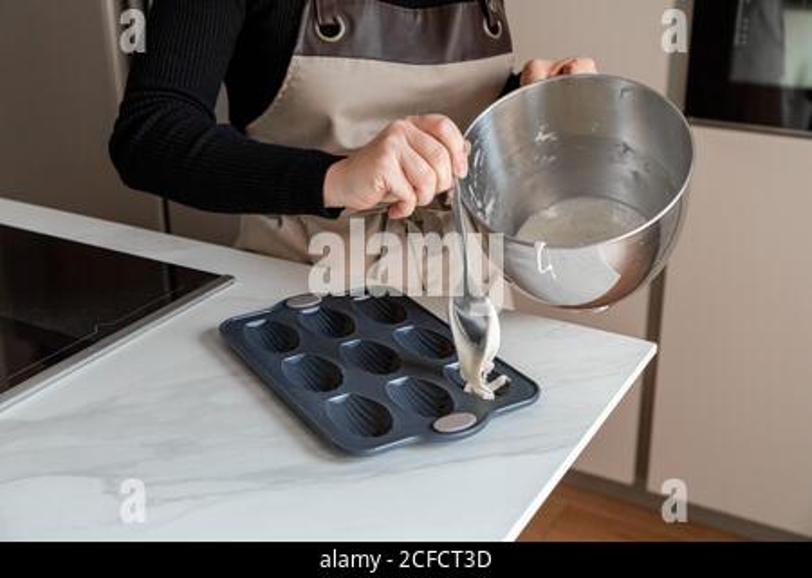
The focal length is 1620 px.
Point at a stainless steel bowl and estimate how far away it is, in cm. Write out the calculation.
Location: (580, 186)
Endpoints: (574, 307), (587, 76)
Span in pixels = sqrt((587 - 574)^2 + (307 - 76)^2) = 231 px
Physical span: about 22.1 cm
Depth = focal length * physical span / span in pixels = 1620 * 22.1 / 231 = 155.0 cm
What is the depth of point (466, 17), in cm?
176.5
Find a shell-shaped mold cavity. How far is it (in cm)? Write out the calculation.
Location: (461, 382)
Endpoints: (442, 371), (509, 389)
Span in pixels = sqrt((509 - 442)^2 + (389 - 371)^2) = 69 px
Physical span: about 6.2 cm
Depth = focal length * physical span / span in pixels = 1620 * 6.2 / 69 = 145.6 cm
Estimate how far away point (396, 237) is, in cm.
173.8
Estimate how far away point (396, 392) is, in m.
1.413
